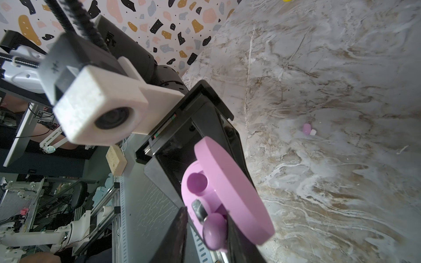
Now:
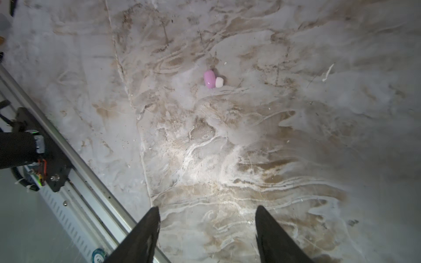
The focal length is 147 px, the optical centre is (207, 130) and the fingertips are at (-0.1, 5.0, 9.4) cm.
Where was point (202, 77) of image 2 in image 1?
[301, 126]
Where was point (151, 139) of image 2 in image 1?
[253, 151]
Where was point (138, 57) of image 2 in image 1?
[259, 103]
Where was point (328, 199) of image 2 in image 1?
[385, 236]
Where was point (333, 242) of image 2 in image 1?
out of view
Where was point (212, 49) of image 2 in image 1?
[312, 112]
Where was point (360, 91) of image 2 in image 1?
out of view
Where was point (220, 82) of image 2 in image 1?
[314, 132]
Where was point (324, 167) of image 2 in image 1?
[386, 212]
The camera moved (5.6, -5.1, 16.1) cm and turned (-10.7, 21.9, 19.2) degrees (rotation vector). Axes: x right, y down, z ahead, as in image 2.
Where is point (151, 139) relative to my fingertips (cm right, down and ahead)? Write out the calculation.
In image 1: (253, 151)
Lens distortion: small
Without the rotation = (253, 151) rotated by (10.7, -21.9, -19.2) degrees = (196, 117)
Shift in x = 196 - 151 = 45 px
Pixels from centre = 196 - 207 = -11 px
Depth = (focal length * move right - pixels from centre * move ahead) / shift = (147 * 5.6 - (-11) * 16.1) / 45 = (823.2 - (-177.1)) / 45 = 1000.3 / 45 = 22.2 cm
Right of the camera = (x - centre x) * depth / focal length = (151 - 207) * 22.2 / 147 = -8.5 cm
Down from the camera = (y - centre y) * depth / focal length = (139 - 130) * 22.2 / 147 = 1.4 cm
Offset = (right, down, depth) - fingertips = (-8.5, 1.4, 22.2) - (-0.1, 5.0, 9.4) = (-8.4, -3.6, 12.8) cm
Between the fingers? no
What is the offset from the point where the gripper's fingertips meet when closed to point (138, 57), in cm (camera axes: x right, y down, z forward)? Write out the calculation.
In image 1: (259, 103)
Lens distortion: small
Without the rotation = (259, 103) rotated by (10.7, -21.9, -19.2) degrees = (187, 69)
Shift in x = 187 - 138 = 49 px
Pixels from centre = 187 - 207 = -20 px
Depth = (focal length * move right - pixels from centre * move ahead) / shift = (147 * 5.6 - (-20) * 16.1) / 49 = (823.2 - (-322)) / 49 = 1145.2 / 49 = 23.4 cm
Right of the camera ~ -10.9 cm
Down from the camera ~ -10.8 cm
Offset = (right, down, depth) - fingertips = (-10.9, -10.8, 23.4) - (-0.1, 5.0, 9.4) = (-10.8, -15.8, 14.0) cm
Between the fingers? no
